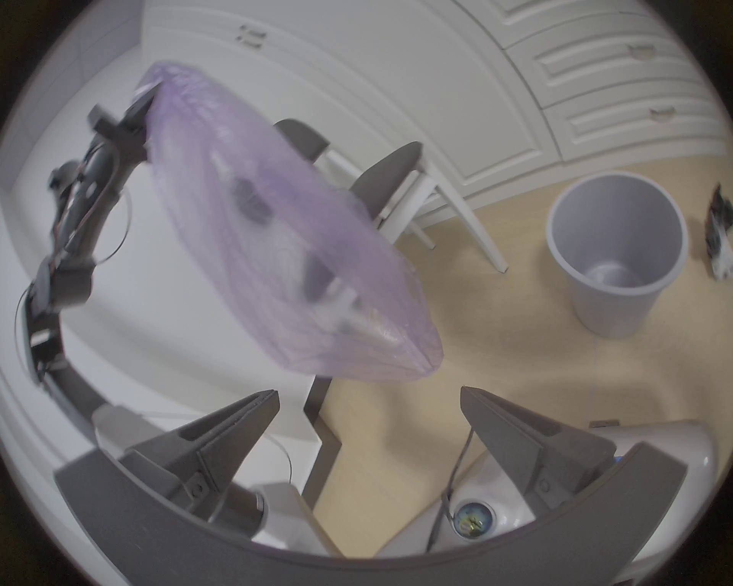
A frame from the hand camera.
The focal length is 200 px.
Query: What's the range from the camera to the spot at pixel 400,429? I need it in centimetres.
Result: 54.8cm
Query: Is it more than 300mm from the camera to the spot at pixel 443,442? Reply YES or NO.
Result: YES
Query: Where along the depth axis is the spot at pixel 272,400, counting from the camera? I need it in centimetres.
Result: 7.9cm
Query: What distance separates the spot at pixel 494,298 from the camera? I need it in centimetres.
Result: 50.4cm
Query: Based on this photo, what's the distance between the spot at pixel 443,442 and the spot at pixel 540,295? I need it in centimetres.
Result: 45.5cm
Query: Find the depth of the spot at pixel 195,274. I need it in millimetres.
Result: 671mm
